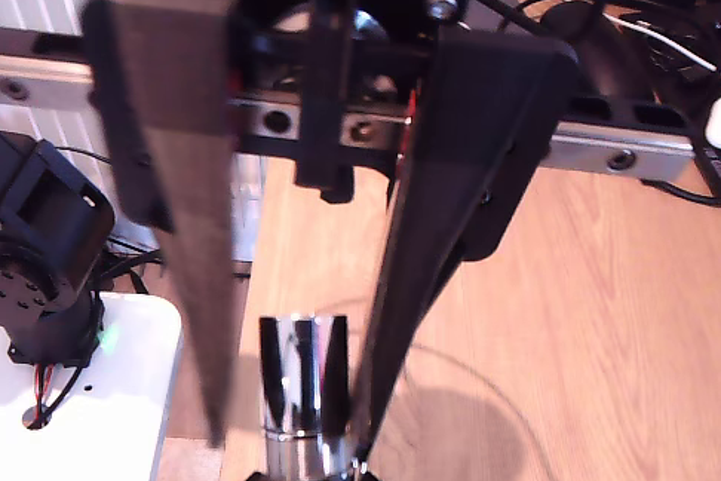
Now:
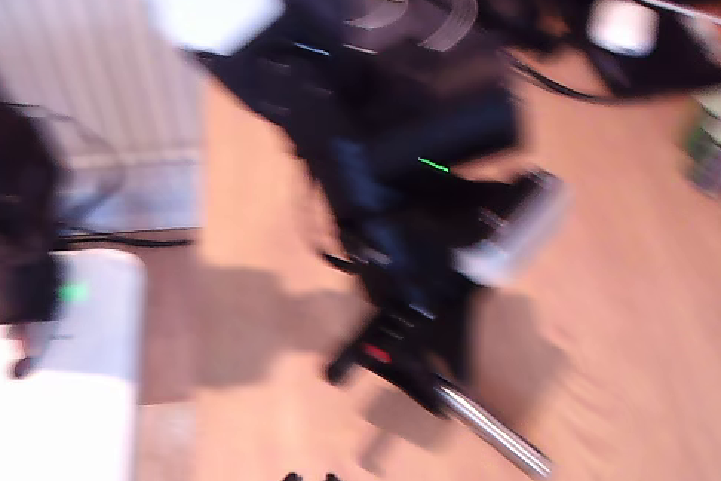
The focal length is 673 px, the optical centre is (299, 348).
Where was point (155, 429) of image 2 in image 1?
[177, 465]
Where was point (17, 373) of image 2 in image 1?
[31, 421]
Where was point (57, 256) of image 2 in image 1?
[97, 299]
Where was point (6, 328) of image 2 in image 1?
[26, 370]
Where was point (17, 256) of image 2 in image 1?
[46, 302]
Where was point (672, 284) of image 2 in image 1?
out of view
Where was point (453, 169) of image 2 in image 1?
moved
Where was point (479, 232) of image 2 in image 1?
moved
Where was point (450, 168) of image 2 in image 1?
moved
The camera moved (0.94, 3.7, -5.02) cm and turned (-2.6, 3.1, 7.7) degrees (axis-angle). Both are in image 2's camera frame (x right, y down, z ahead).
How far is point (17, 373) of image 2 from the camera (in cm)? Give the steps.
Same point in image 1: (31, 421)
Lens distortion: small
With the camera's turn undone = (31, 421) rotated by (2.6, -3.1, -7.7) degrees = (0, 430)
Shift in y = 430 - 373 = 57 px
Pixels from centre = 430 - 348 = 82 px
Depth = (focal length * move down - pixels from centre * move ahead) / shift = (673 * 3.7 - 82 * (-5.02)) / 57 = (2490.1 - (-411.64)) / 57 = 2901.74 / 57 = 50.9 cm
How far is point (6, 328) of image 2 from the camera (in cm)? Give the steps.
Same point in image 1: (26, 370)
Lens distortion: small
With the camera's turn undone = (26, 370) rotated by (2.6, -3.1, -7.7) degrees = (-13, 379)
Shift in y = 379 - 328 = 51 px
Pixels from centre = 379 - 348 = 31 px
Depth = (focal length * move down - pixels from centre * move ahead) / shift = (673 * 3.7 - 31 * (-5.02)) / 51 = (2490.1 - (-155.62)) / 51 = 2645.72 / 51 = 51.9 cm
